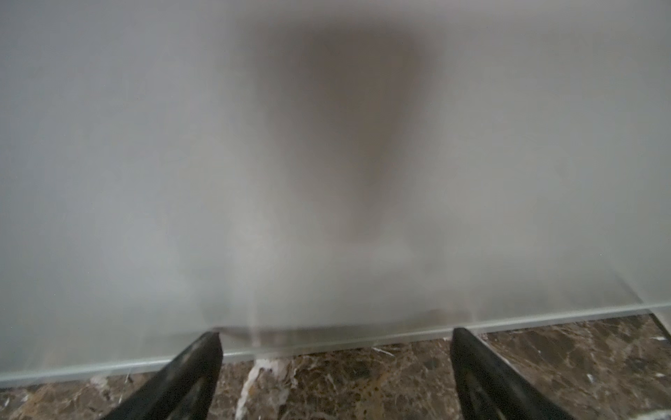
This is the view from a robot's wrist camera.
Let me know the depth of point x=522, y=366.
[A] 6 inches
[B] 4 inches
Answer: A
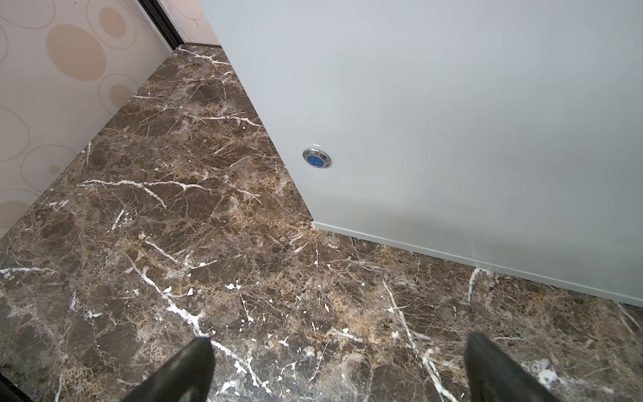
Let me know the depth of point x=604, y=23.
[A] 2 inches
[B] 4 inches
Answer: B
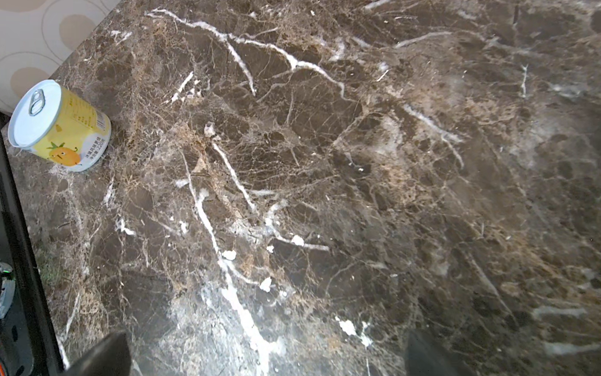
Let me know the depth of point x=538, y=147.
[A] 8 inches
[B] 13 inches
Answer: A
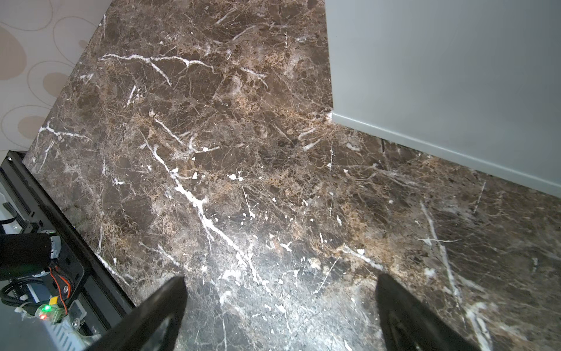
Let me know the depth of point x=490, y=257.
[A] 7 inches
[B] 11 inches
[C] 31 inches
[D] 19 inches
Answer: A
